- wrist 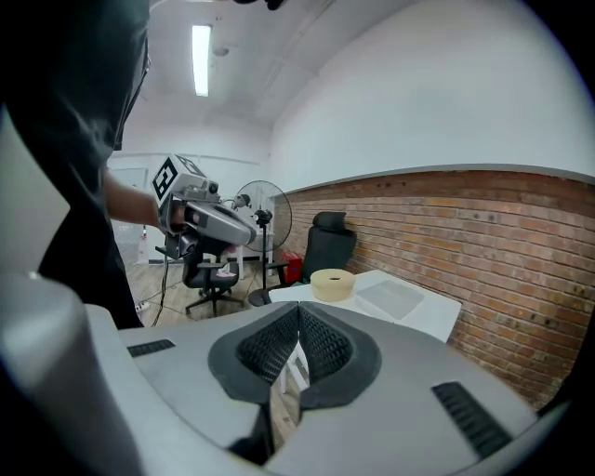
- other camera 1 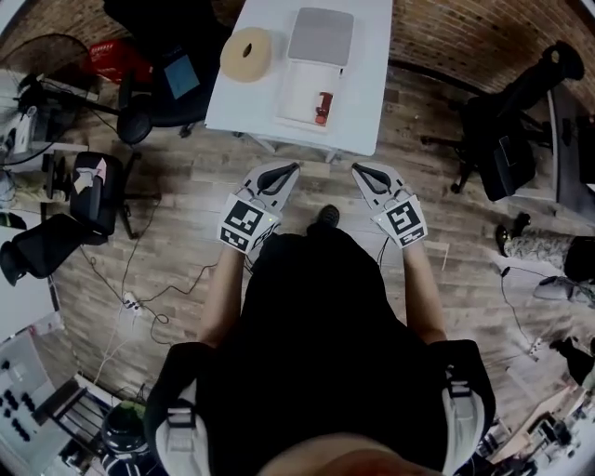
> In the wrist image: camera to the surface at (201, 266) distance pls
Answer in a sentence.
Relative to the camera, the surface at (201, 266) sits at a depth of 3.5 ft.
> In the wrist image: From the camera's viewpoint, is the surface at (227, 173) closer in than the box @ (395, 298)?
nope
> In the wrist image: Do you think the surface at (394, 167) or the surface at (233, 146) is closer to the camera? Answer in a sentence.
Comparing how far the surface at (394, 167) and the surface at (233, 146) are from the camera, the nearer is the surface at (394, 167).
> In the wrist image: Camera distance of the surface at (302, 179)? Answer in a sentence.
The surface at (302, 179) appears at a camera distance of 5.6 ft.
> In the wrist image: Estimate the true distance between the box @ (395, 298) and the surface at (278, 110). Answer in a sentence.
Measured in 3D, the distance from the box @ (395, 298) to the surface at (278, 110) is 11.2 ft.
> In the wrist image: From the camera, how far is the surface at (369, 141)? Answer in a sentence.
The camera sees the surface at (369, 141) at a depth of 2.8 ft.
